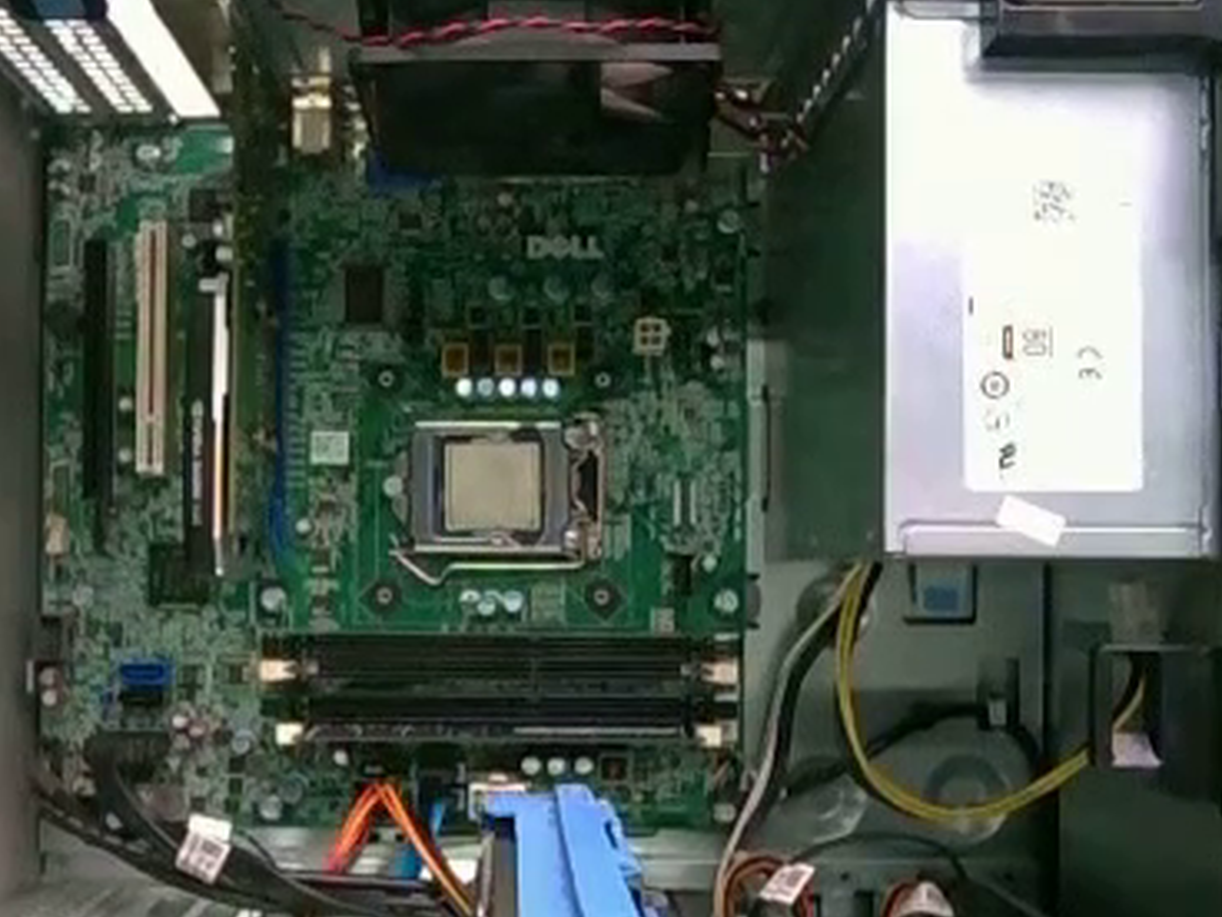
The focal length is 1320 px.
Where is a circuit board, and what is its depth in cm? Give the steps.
Position in the image: (499, 370)
Endpoints: (43, 472), (747, 491)
Size in the image = sqrt((747 - 43)^2 + (491 - 472)^2) = 704 px
Real size ≈ 24.3 cm
Depth = focal length * real size / size in the image = 1320 * 24.3 / 704 = 45.6 cm
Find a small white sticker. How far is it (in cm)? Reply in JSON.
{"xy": [1021, 516], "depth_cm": 31.2}
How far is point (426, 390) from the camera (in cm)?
45.3
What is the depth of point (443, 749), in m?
0.444
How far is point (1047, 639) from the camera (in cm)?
45.6
